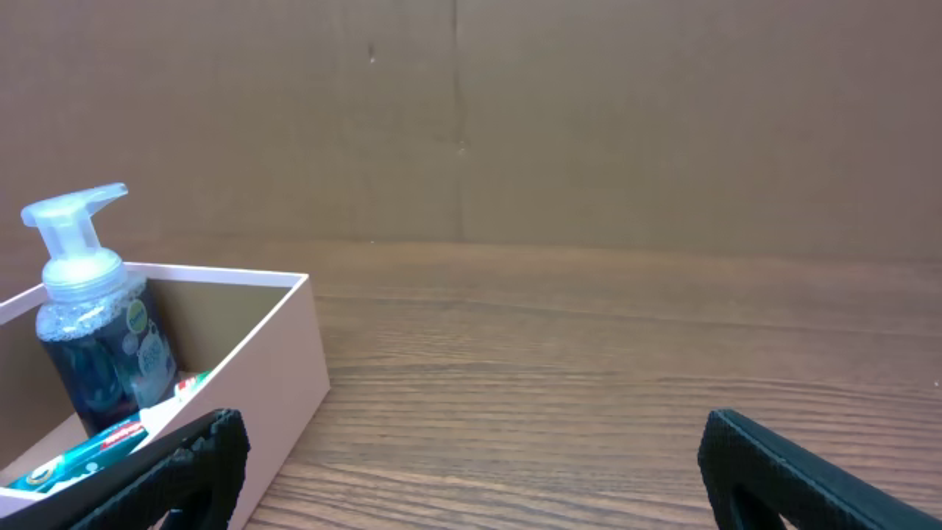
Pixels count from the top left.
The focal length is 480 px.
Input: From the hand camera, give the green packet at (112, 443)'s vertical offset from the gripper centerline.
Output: Down: 0.149 metres
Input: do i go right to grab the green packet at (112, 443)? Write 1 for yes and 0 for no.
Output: 0
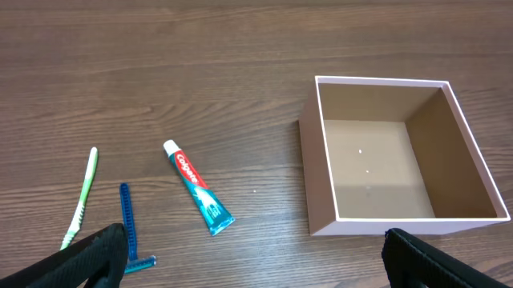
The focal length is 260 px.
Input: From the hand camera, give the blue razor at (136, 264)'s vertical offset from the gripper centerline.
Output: Down: 0.192 metres
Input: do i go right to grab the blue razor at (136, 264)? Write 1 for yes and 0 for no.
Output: 0
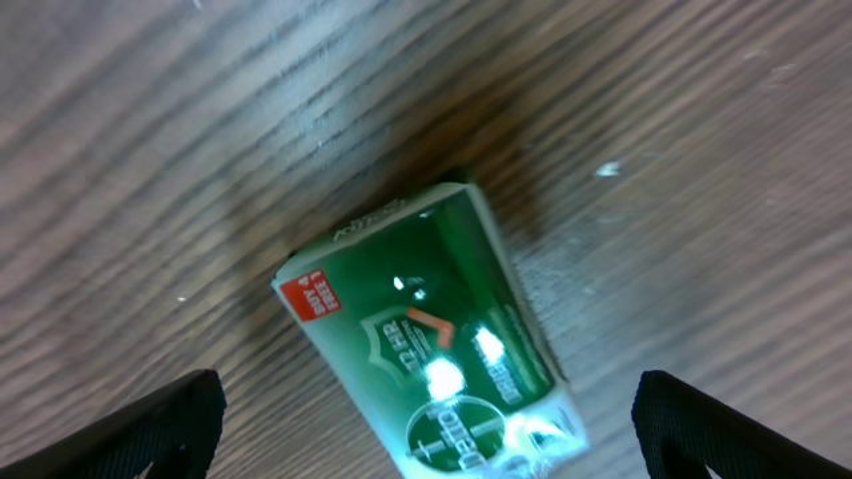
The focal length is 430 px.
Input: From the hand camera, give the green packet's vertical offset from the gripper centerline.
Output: Up: 0.019 metres
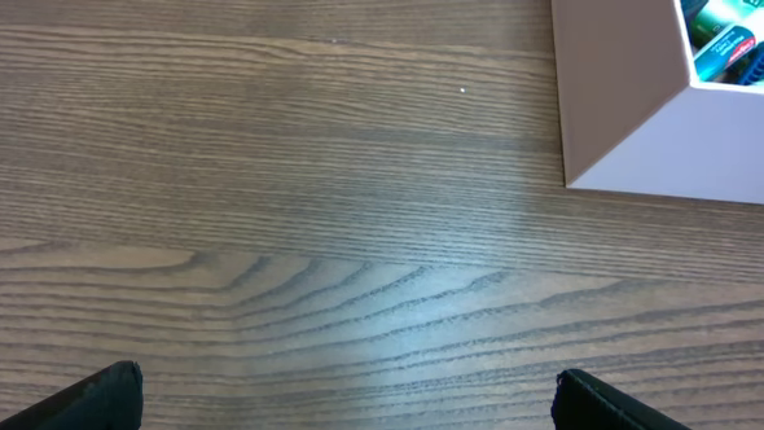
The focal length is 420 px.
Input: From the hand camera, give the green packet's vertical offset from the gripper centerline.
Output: Up: 0.077 metres
